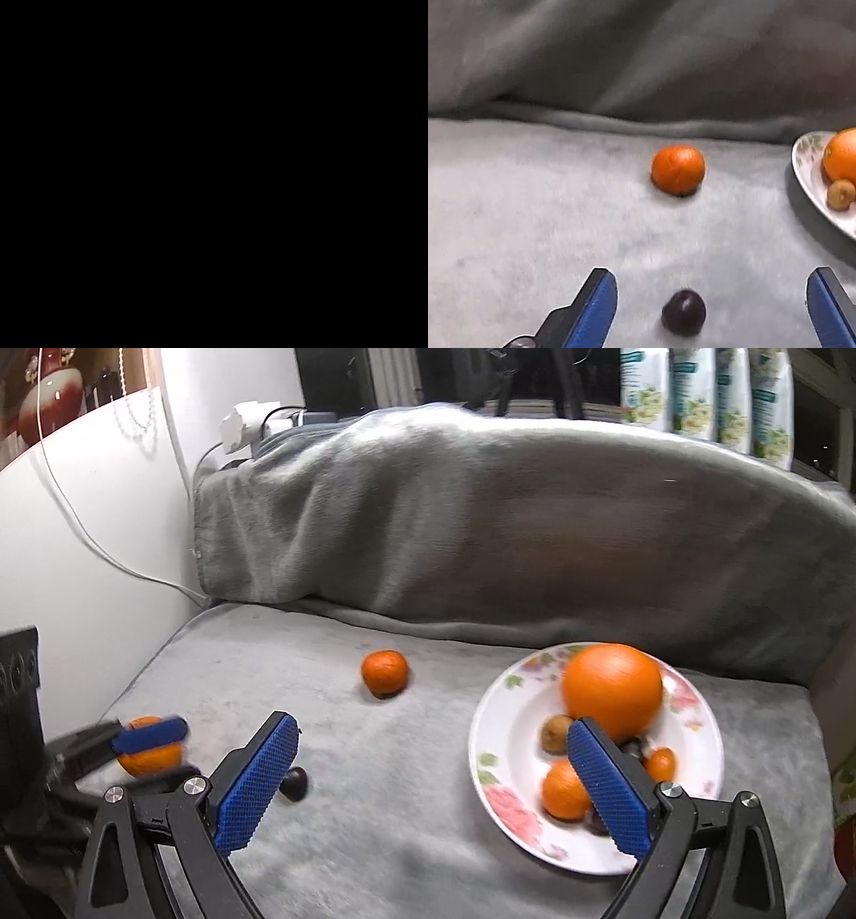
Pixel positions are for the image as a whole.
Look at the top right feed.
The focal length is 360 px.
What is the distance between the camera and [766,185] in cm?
30.2

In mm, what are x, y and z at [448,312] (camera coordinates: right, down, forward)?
(-111, 74, 170)

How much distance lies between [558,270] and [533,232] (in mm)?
33

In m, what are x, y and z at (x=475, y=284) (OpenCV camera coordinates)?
(-0.099, 0.062, 0.188)

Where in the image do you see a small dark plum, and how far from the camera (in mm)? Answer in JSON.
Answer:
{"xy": [683, 311], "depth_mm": 181}

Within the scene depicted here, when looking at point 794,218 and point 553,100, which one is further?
point 553,100

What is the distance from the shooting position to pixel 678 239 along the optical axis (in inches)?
9.53

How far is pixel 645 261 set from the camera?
0.735 feet

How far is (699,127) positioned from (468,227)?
0.756 ft

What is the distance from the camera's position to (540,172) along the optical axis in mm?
268

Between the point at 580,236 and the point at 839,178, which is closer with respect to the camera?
the point at 580,236

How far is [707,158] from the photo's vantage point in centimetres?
31.9

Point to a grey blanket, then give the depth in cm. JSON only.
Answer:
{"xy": [485, 213], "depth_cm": 22.8}

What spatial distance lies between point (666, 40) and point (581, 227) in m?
0.170

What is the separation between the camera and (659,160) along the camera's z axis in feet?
0.883

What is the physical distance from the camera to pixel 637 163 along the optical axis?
0.298m

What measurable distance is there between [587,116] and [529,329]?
20.5 centimetres

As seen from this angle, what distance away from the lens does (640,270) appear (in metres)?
0.217

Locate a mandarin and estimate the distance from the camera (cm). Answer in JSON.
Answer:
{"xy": [677, 170], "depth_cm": 26.2}

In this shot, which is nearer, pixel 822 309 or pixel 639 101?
pixel 822 309
